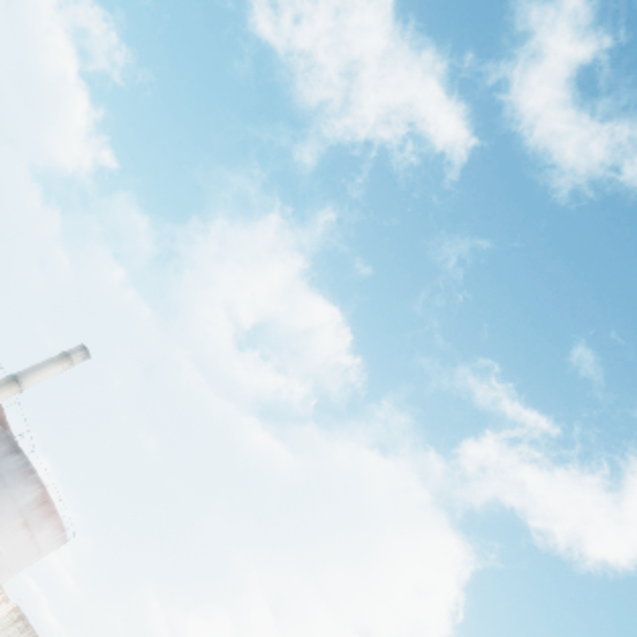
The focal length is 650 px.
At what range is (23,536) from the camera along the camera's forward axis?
173 ft

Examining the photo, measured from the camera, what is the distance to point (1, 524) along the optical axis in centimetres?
5156

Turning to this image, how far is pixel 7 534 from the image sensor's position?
5183 cm

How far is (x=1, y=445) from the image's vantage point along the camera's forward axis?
2163 inches

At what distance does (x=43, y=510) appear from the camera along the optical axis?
53.9 m

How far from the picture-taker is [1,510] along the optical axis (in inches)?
2036

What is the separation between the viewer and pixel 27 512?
2086 inches
